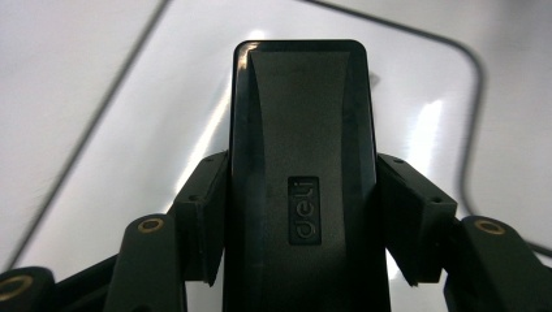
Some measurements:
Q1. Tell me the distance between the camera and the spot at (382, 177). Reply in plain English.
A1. About 8.1 centimeters.

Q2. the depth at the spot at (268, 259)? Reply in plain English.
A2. Somewhere near 7.5 centimeters.

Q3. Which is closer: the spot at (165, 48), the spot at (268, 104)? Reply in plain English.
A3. That's the spot at (268, 104).

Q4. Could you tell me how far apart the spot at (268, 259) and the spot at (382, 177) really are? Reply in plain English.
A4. Close to 3.9 centimeters.

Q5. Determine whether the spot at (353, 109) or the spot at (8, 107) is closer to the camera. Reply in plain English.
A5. The closer one is the spot at (353, 109).

